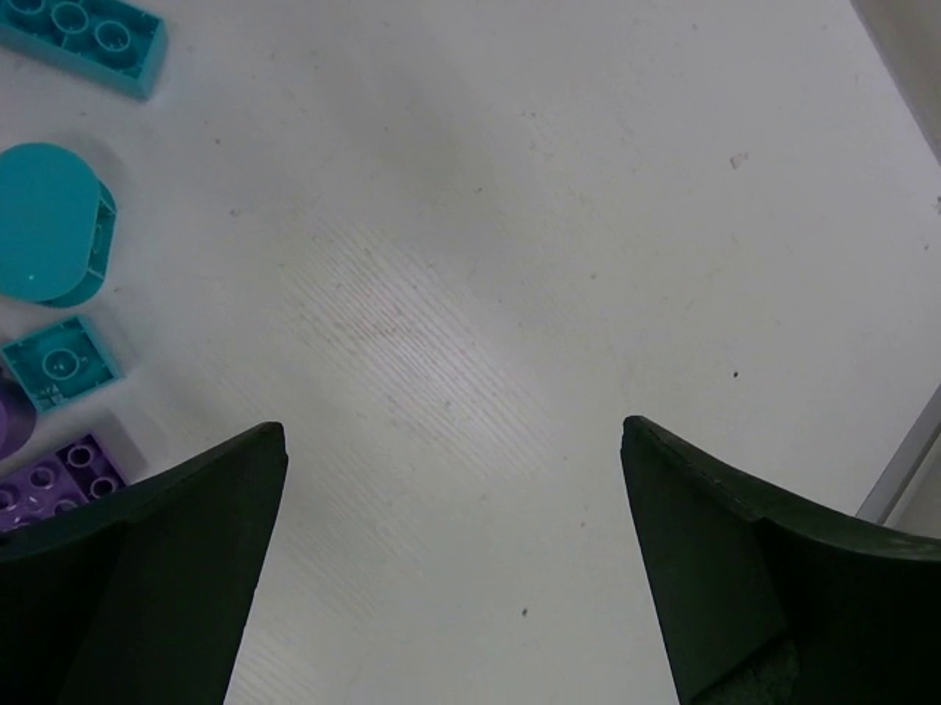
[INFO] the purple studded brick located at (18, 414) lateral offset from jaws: left 18 cm
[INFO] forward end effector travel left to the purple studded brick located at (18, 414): 5 cm
